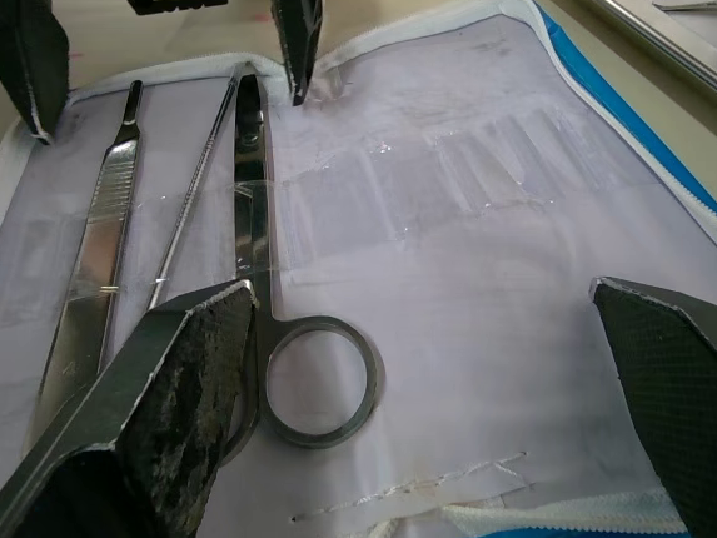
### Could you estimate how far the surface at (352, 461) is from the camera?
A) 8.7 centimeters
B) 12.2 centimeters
A) 8.7 centimeters

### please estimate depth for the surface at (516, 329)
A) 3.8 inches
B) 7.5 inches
A) 3.8 inches

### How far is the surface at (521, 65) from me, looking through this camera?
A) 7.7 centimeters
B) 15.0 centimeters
B) 15.0 centimeters

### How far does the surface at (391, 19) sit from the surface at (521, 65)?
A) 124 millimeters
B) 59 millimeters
B) 59 millimeters

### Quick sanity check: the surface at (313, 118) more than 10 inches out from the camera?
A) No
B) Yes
A) No

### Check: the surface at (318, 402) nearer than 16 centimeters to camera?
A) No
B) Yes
B) Yes

